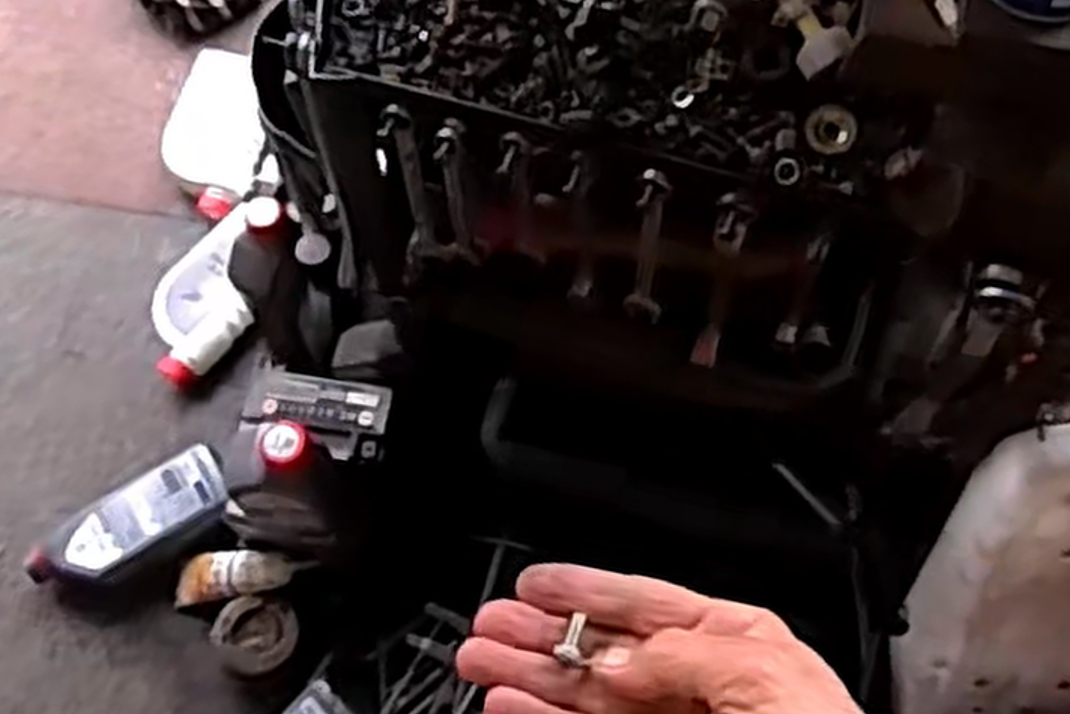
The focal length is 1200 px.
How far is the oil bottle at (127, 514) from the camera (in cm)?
135.7
